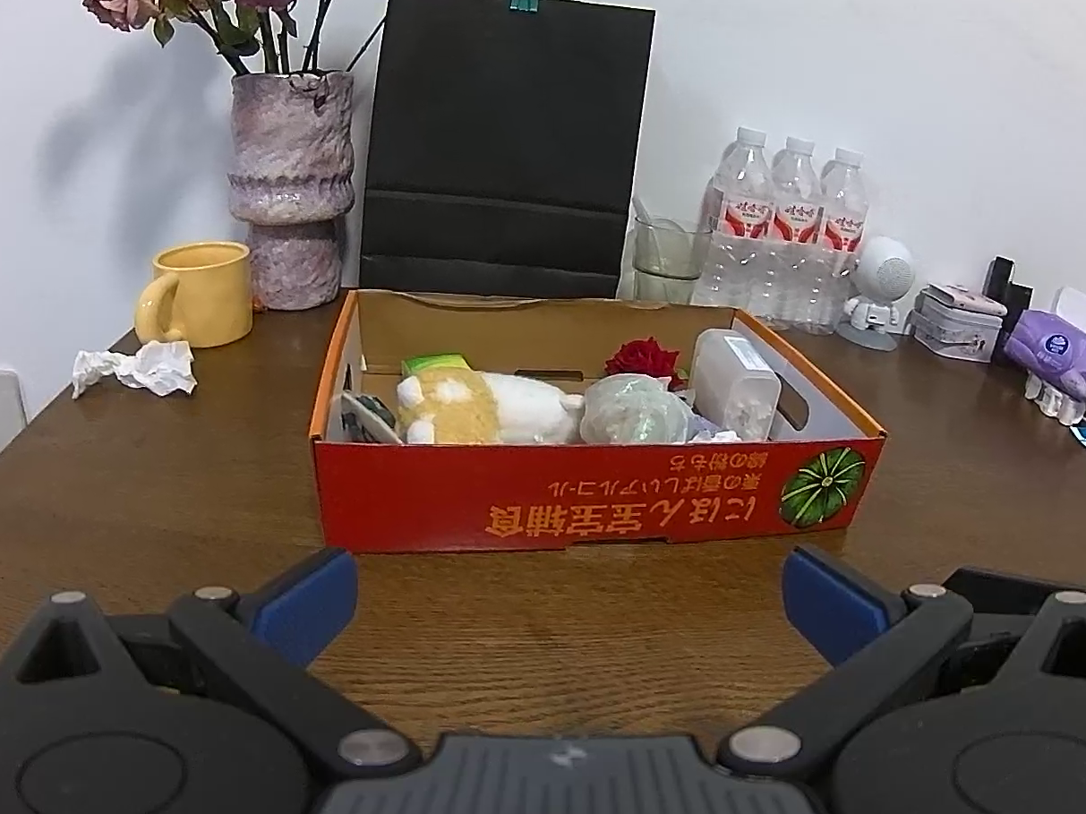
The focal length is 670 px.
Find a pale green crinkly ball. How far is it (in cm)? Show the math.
Location: (632, 410)
Edge pixels: (584, 409), (689, 409)
Size in pixels = 689 - 584 = 105 px
Physical size: about 6.3 cm
Depth = focal length * physical size / size in pixels = 670 * 6.3 / 105 = 40.2 cm
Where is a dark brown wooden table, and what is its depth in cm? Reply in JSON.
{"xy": [127, 504], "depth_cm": 33.2}
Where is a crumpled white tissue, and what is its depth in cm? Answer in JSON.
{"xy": [137, 367], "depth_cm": 45.3}
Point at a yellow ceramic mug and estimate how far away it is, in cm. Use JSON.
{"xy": [204, 293], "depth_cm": 51.3}
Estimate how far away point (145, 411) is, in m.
0.427
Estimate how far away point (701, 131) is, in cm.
70.6
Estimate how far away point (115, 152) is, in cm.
63.1
